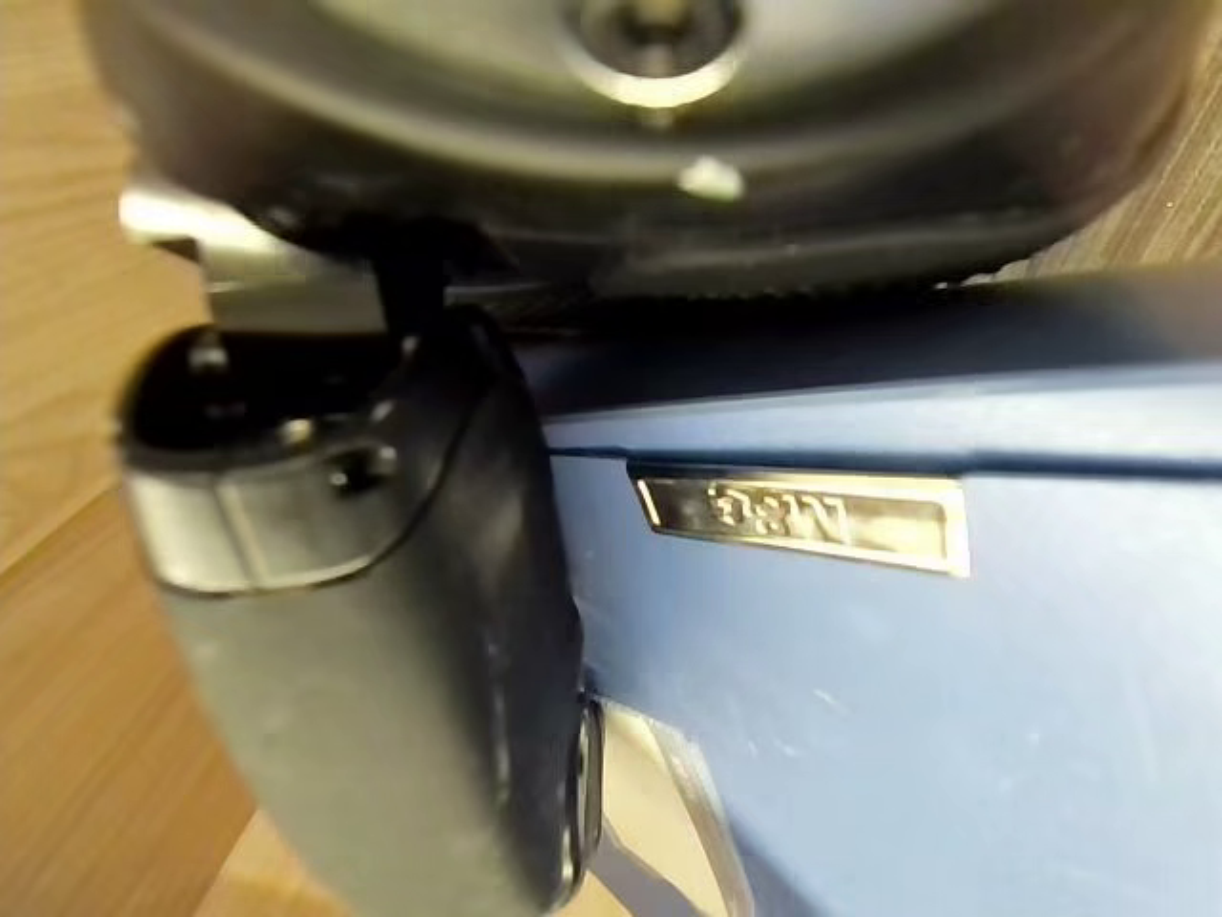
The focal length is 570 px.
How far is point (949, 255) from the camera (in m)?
0.061
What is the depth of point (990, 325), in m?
0.058
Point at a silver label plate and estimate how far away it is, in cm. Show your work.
Position in the image: (892, 520)
Edges: (635, 481), (965, 529)
Apparent span = sqrt((965 - 635)**2 + (529 - 481)**2) = 333 px
Actual span ~ 3.8 cm
Depth = focal length * actual span / apparent span = 570 * 3.8 / 333 = 6.5 cm
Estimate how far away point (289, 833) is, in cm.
6.6
